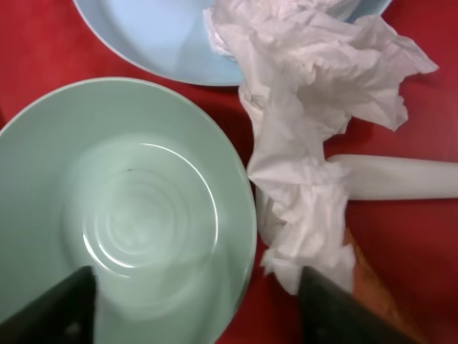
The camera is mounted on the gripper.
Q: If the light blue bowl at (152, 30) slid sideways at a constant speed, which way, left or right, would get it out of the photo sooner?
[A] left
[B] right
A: [A]
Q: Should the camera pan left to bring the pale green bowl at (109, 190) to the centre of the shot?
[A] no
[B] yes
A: [B]
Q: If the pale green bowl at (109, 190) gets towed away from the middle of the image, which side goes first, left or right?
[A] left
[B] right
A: [A]
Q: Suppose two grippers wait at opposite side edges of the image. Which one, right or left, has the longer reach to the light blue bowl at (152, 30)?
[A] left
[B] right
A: [B]
